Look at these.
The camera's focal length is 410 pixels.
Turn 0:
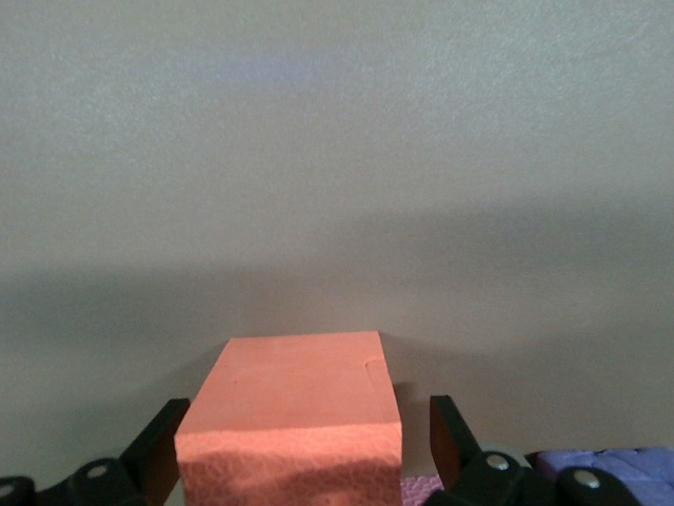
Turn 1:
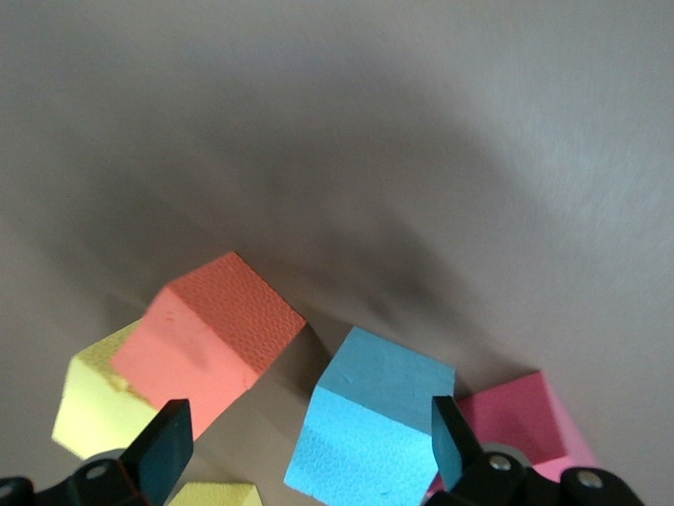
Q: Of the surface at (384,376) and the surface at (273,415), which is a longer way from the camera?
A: the surface at (273,415)
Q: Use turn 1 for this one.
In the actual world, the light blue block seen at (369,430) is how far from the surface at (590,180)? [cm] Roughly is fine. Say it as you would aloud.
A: fourteen centimetres
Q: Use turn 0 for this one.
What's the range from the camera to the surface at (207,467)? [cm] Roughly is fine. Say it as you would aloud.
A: eleven centimetres
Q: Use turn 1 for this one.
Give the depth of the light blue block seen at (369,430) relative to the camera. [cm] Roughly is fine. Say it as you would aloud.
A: sixteen centimetres
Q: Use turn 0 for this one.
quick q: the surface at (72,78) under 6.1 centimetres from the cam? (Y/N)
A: N
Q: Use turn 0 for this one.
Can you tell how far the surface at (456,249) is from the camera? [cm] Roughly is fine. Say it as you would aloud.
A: sixteen centimetres
